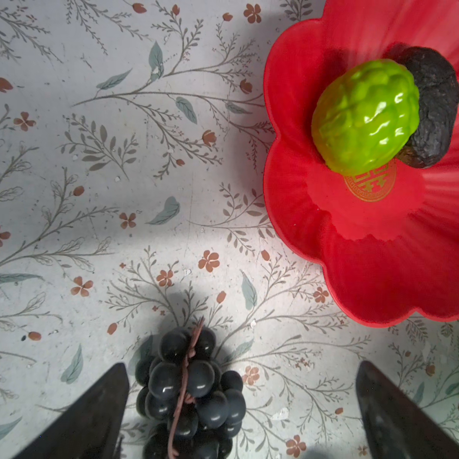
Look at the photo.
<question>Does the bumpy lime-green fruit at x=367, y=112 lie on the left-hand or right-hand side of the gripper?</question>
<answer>Right</answer>
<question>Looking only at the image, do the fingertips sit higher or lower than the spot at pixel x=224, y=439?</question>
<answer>Higher</answer>
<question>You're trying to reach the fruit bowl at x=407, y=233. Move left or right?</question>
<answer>Right</answer>
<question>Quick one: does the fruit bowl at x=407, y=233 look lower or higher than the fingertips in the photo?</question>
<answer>Higher</answer>
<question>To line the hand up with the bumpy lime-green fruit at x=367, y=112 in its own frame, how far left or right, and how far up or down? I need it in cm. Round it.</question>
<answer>8 cm right and 8 cm up</answer>
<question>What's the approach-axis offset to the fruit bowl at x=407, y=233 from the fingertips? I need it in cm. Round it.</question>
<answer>16 cm</answer>
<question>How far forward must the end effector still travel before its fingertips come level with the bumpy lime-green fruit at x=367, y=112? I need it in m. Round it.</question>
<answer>0.12 m</answer>
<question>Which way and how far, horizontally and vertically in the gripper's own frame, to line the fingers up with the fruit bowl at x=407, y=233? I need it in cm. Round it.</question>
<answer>17 cm right and 3 cm down</answer>
